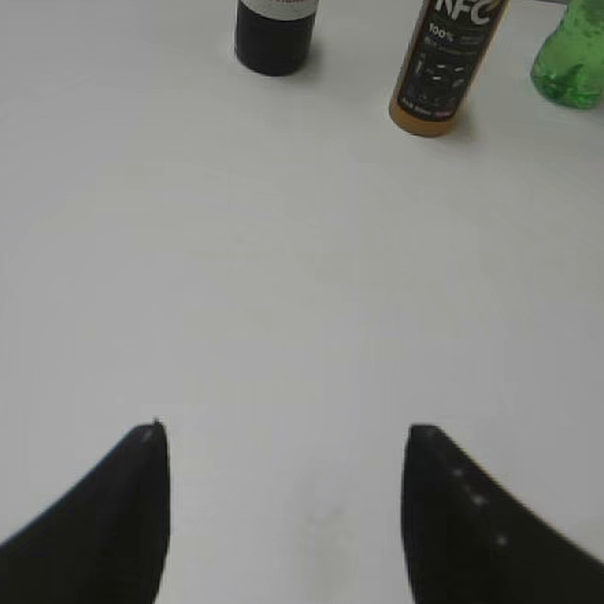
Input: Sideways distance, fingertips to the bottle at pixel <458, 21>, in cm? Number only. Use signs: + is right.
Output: 11.4
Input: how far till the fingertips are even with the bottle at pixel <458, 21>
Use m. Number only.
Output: 0.374
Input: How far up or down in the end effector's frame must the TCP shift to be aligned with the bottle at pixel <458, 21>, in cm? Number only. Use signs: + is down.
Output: -8.6
